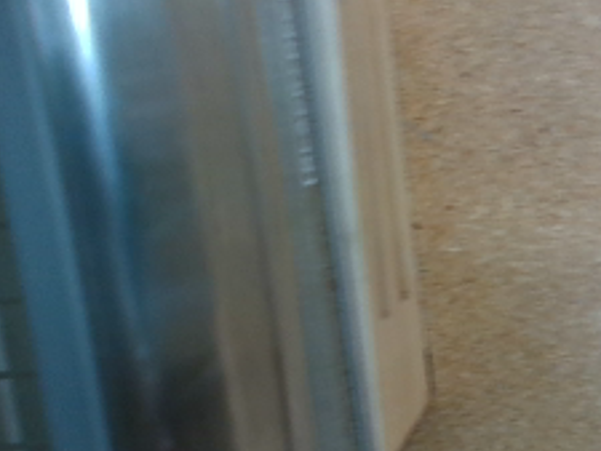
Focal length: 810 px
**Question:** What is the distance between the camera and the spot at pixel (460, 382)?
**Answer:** approximately 0.304 meters

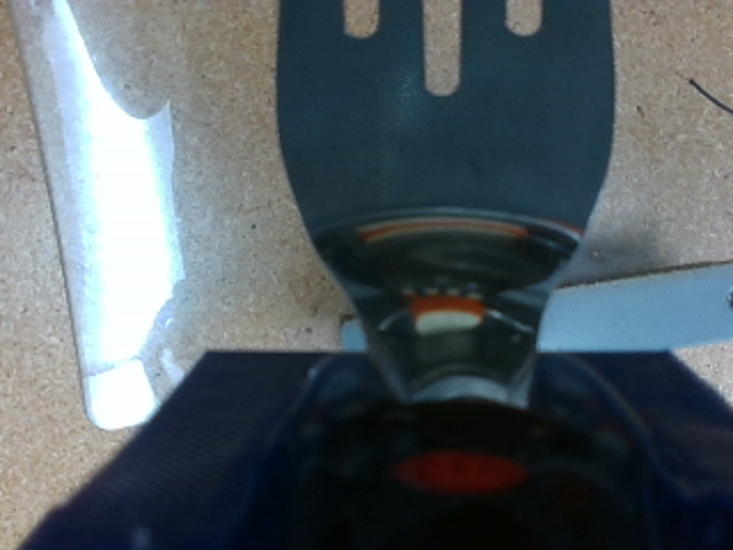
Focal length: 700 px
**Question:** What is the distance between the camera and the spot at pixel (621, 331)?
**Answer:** approximately 0.205 meters

